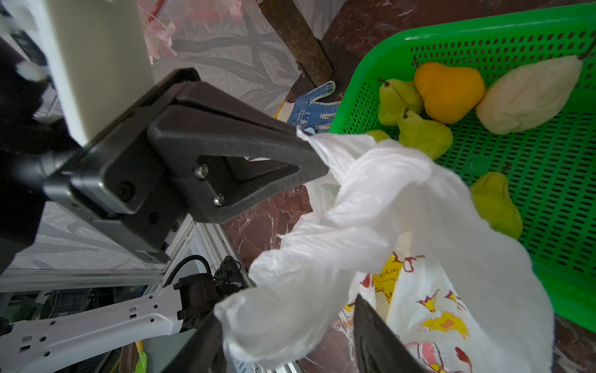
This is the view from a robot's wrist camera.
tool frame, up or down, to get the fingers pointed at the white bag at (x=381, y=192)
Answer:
Up
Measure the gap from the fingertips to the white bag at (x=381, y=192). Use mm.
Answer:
About 62 millimetres
